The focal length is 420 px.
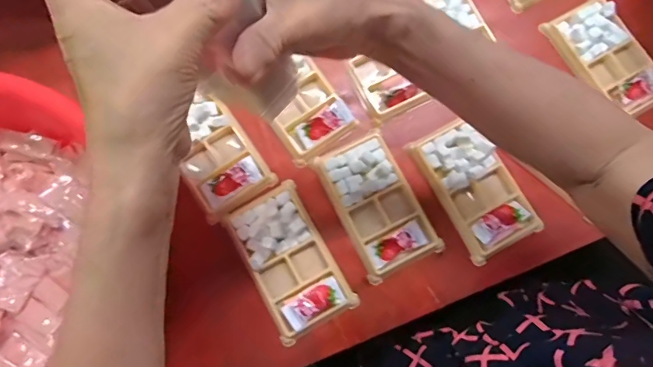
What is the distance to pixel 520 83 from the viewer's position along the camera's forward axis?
10.74 inches

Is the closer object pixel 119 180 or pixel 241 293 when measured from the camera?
pixel 119 180

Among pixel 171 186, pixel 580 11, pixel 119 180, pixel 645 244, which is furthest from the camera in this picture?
pixel 580 11

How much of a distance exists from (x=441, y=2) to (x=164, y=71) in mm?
365

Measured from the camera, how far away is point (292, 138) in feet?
1.422

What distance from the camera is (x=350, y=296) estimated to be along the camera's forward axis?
1.306 ft

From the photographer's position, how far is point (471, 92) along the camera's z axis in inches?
10.98

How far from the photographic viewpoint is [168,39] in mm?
179

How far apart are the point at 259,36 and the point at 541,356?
0.889ft

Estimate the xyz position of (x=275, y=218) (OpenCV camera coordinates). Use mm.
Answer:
(-49, 34, 396)

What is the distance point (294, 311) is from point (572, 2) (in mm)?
468

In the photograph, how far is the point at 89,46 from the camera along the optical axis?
17.7 cm

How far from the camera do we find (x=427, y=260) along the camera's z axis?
0.411 meters

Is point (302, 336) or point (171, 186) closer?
point (171, 186)

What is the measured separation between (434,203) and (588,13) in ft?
0.887

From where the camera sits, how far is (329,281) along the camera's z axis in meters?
0.400

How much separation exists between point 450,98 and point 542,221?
0.659 ft

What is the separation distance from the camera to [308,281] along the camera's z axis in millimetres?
399

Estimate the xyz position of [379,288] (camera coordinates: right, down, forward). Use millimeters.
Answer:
(52, 103, 409)

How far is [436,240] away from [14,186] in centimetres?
38.5

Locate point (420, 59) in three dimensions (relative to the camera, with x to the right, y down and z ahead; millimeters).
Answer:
(60, -80, 267)

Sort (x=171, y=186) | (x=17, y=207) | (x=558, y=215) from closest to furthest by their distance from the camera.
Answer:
(x=171, y=186) < (x=17, y=207) < (x=558, y=215)

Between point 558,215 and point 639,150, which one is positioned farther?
point 558,215
